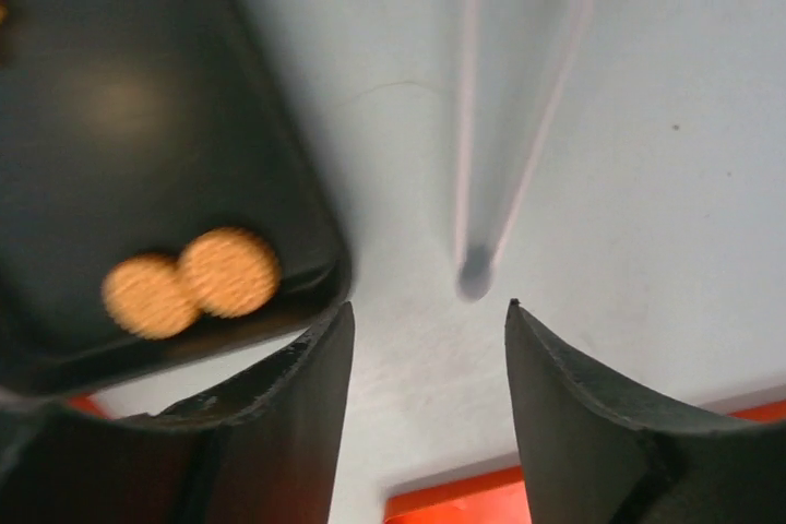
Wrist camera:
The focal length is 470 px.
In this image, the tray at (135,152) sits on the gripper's left.
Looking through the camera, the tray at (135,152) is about 0.236 meters away.
